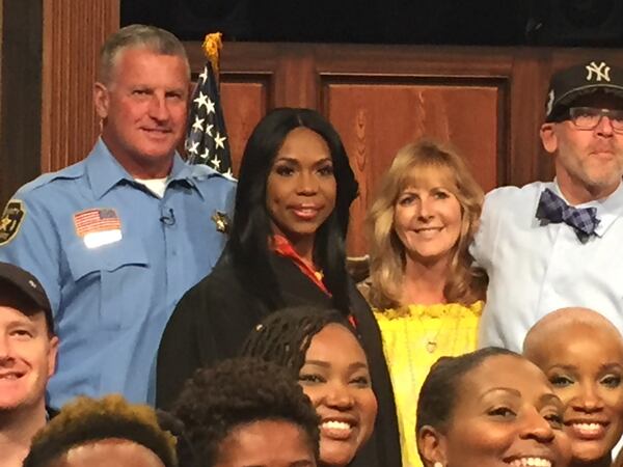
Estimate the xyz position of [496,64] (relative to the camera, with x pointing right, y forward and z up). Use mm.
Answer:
(634, 6066, 577)

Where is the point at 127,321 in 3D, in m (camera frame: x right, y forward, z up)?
(-0.40, 3.82, -0.19)

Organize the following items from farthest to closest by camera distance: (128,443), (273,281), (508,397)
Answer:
(273,281)
(508,397)
(128,443)

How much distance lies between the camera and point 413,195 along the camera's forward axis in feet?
13.5

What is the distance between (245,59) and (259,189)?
2.33 meters

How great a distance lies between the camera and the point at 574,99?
4043 millimetres

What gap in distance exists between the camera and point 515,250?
405 cm

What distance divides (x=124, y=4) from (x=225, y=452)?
3.56 m

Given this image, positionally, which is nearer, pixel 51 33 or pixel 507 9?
pixel 51 33

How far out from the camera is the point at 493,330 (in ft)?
13.0

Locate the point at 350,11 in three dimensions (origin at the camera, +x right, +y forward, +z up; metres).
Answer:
(0.13, 6.14, 0.77)

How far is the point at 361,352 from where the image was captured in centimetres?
318

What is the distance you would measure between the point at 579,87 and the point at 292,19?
2243 millimetres

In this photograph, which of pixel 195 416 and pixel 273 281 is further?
pixel 273 281

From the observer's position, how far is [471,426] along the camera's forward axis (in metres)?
3.11

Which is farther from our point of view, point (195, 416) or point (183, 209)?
point (183, 209)

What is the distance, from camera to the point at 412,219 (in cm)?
408

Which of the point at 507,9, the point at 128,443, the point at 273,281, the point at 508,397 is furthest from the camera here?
the point at 507,9

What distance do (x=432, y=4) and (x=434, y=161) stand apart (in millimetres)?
2045

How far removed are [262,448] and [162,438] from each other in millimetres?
153

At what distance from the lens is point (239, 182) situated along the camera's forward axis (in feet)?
12.5

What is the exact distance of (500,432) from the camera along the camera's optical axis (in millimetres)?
3070

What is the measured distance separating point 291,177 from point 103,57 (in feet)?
1.84
